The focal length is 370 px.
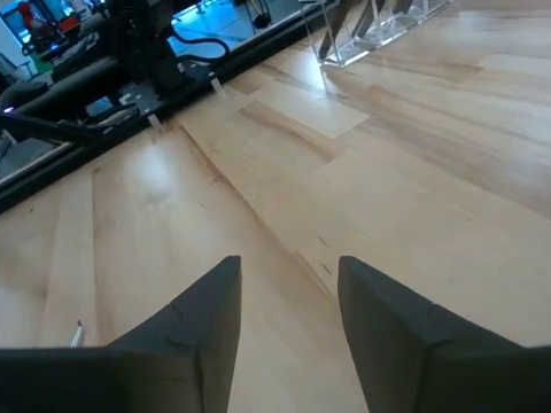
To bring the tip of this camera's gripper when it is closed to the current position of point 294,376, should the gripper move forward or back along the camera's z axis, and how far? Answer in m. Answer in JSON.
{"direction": "forward", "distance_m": 0.065}

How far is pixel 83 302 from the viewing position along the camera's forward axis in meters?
0.277

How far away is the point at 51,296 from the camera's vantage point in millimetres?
300

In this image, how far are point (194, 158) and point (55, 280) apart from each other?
0.176m

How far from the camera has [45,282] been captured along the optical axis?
0.319m

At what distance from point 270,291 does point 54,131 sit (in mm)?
433

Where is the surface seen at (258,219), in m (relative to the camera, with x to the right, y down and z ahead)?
(-0.013, 0.010, 0.275)

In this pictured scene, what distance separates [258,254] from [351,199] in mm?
73

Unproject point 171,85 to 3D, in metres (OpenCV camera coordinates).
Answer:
(-0.154, -0.179, 0.543)

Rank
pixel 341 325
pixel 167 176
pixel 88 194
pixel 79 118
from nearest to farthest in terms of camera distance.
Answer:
pixel 341 325 → pixel 167 176 → pixel 88 194 → pixel 79 118

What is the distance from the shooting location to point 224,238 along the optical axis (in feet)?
0.898

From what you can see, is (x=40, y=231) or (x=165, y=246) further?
(x=40, y=231)

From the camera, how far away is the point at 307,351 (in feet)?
0.597

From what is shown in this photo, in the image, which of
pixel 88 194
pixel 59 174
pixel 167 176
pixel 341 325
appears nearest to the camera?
pixel 341 325

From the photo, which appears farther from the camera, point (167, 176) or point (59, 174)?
point (59, 174)

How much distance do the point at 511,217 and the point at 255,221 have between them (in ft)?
0.517

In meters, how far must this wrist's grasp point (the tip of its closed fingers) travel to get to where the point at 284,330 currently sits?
0.098

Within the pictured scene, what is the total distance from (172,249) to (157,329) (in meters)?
0.233

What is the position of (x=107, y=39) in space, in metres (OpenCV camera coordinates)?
(-0.376, -0.373, 0.812)

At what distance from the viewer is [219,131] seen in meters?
0.428

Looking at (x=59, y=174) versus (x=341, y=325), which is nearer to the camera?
(x=341, y=325)

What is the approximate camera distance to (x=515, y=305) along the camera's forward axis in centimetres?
16.4

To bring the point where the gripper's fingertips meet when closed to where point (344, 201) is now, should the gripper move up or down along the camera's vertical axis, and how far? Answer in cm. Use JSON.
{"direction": "up", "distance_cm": 2.3}

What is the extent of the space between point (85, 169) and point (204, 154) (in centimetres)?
21.7

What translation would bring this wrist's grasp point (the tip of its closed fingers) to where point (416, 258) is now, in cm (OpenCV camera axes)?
(6.9, 0.9, 9.1)

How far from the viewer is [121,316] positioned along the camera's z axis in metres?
0.250

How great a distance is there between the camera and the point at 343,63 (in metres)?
0.438
